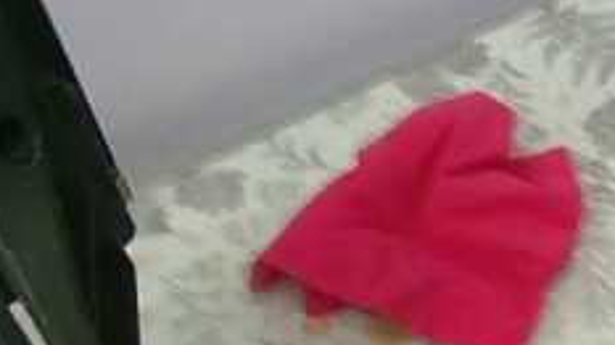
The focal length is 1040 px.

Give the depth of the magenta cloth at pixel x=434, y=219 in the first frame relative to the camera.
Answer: 69.8 centimetres from the camera.
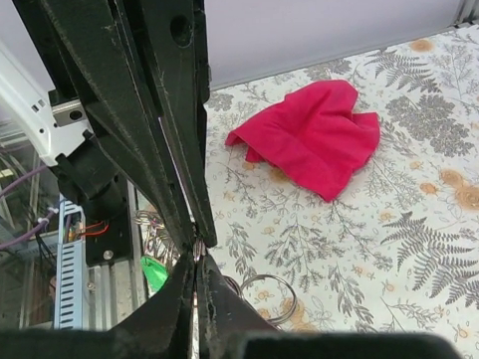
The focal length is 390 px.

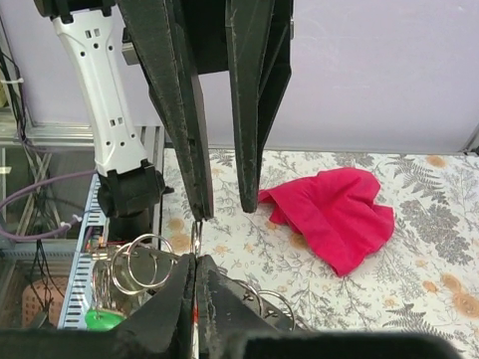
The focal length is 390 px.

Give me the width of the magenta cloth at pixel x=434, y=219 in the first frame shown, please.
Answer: About 15.6 centimetres.
